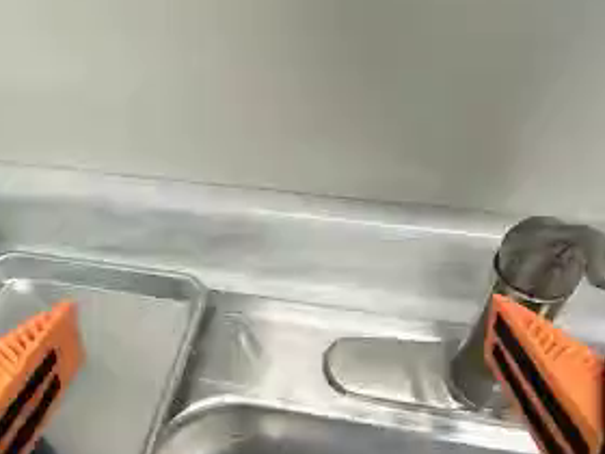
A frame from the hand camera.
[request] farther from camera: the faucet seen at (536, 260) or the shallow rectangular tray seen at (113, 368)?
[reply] the shallow rectangular tray
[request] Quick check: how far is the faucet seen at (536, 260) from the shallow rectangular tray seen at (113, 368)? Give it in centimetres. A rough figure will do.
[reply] 35 cm
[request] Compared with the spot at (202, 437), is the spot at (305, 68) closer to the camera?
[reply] yes
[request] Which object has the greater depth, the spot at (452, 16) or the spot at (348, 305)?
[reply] the spot at (348, 305)
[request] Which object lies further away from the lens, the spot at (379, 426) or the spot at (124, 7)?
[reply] the spot at (379, 426)
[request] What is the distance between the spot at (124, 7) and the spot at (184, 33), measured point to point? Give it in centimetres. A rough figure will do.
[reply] 4 cm
